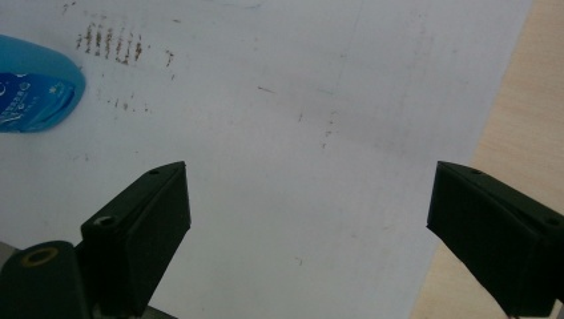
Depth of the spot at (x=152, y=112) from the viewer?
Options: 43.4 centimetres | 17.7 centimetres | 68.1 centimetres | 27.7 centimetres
27.7 centimetres
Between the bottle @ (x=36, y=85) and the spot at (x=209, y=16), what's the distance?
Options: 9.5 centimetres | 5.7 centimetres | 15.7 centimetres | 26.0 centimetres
15.7 centimetres
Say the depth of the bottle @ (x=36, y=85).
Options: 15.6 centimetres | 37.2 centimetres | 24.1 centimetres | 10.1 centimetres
24.1 centimetres
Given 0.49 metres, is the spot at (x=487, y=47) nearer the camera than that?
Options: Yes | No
Yes
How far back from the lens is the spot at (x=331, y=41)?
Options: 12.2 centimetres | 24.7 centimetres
24.7 centimetres
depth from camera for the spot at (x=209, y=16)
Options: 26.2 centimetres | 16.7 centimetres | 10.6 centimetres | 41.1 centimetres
26.2 centimetres
